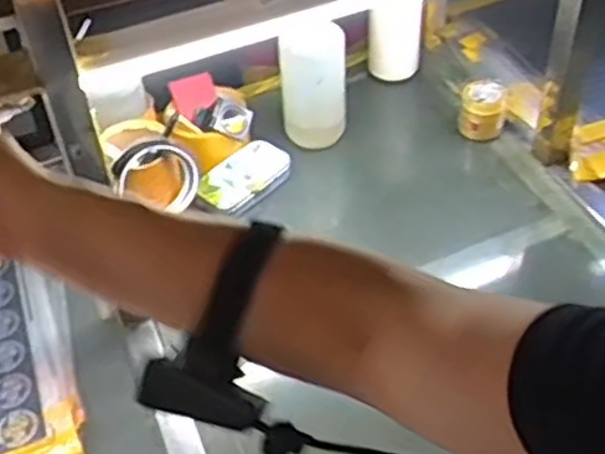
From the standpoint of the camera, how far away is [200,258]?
1.474ft

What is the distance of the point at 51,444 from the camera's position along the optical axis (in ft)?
2.302

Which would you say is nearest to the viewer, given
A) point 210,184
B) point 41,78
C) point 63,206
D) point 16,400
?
point 63,206

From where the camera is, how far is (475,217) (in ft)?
3.131

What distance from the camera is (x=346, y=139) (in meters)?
1.013

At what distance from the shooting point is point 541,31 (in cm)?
127.3

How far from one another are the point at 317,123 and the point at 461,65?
27.2 centimetres

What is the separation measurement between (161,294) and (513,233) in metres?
0.530

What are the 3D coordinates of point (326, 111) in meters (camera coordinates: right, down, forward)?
(0.028, -0.135, 0.938)

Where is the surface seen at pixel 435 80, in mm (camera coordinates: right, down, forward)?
(176, -194, 1071)

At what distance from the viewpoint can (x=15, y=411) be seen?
72.4cm

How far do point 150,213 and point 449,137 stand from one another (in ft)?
2.065

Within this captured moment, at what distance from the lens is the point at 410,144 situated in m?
1.018

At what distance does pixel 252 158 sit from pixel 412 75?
0.879 ft

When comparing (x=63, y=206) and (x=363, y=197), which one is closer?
(x=63, y=206)

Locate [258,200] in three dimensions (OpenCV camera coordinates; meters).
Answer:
(-0.050, -0.031, 0.919)

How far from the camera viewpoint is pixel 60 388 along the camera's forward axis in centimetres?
73.9

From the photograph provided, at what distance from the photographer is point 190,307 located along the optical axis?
450 millimetres

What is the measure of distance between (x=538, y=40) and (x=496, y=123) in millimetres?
387

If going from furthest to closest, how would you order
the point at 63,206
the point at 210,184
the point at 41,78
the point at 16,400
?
the point at 210,184
the point at 16,400
the point at 41,78
the point at 63,206

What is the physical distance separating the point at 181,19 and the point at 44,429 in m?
0.380

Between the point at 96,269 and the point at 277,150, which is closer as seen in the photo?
the point at 96,269

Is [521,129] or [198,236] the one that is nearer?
[198,236]
